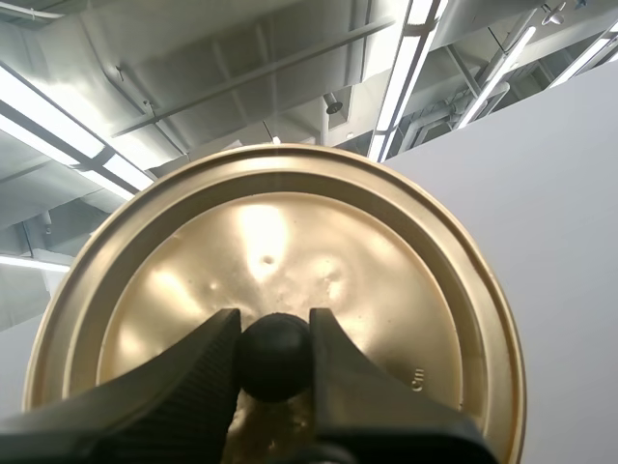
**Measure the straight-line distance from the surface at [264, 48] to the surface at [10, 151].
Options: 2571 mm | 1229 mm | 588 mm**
1229 mm

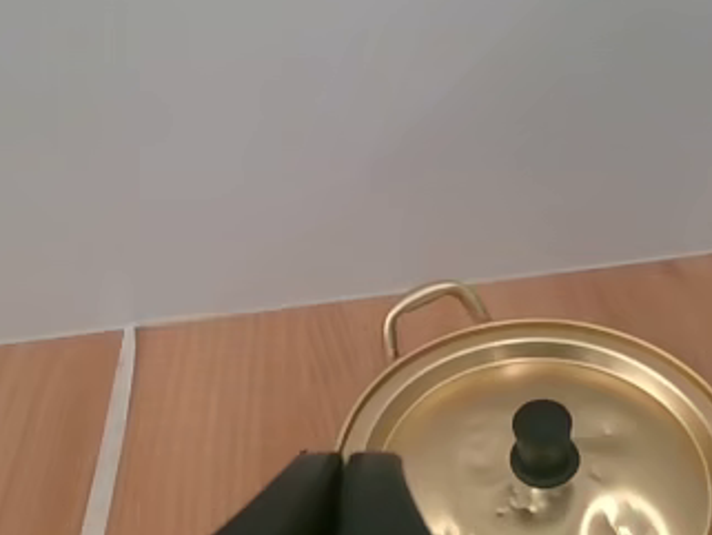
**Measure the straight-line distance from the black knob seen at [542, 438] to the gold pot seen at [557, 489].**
24 mm

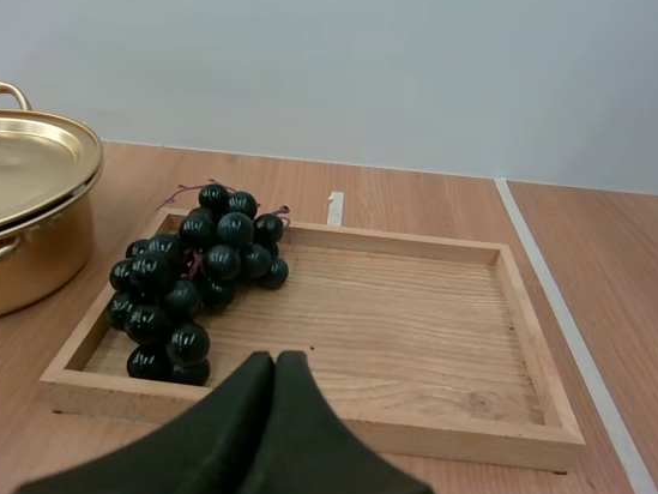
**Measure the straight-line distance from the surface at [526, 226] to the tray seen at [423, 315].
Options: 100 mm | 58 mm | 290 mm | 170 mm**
170 mm

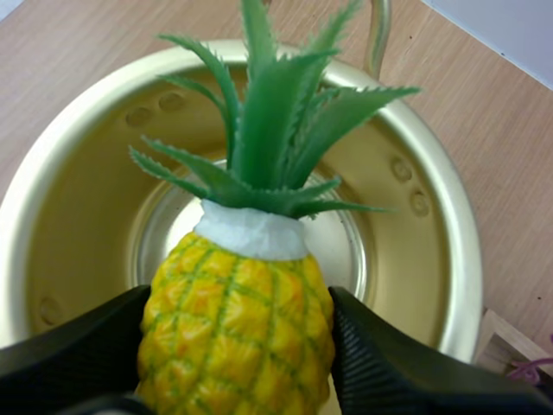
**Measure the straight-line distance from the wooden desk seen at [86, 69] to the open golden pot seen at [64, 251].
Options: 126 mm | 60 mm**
126 mm

